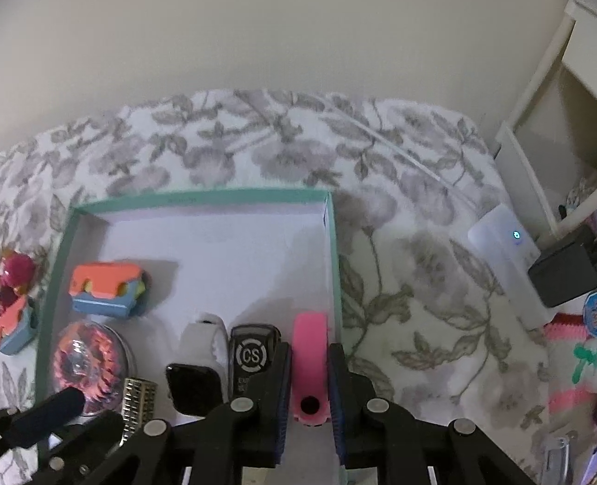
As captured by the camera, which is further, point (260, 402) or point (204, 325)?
point (204, 325)

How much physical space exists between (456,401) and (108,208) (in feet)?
1.079

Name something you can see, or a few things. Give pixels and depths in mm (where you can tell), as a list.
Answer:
- pink band [310,357]
- car [254,353]: 153 mm
- watch [204,357]: 131 mm

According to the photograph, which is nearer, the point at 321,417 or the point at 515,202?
the point at 321,417

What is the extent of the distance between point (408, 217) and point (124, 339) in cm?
25.6

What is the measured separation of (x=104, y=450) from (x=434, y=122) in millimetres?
435

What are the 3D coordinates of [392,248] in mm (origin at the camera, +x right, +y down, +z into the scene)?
(76, 4, 225)

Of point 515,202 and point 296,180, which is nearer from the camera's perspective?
point 296,180

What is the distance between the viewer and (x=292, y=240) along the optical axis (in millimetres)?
221

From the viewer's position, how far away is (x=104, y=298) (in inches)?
6.81

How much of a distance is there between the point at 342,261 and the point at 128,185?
0.222m

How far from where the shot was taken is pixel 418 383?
173 millimetres

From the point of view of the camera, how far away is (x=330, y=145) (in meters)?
0.279

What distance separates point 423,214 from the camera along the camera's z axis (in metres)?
0.244

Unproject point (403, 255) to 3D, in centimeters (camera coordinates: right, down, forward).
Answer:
(8.5, 0.9, 22.2)

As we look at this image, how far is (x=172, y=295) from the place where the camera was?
0.197m

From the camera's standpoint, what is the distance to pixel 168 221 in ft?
0.744

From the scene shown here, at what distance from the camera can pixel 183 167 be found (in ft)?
0.854
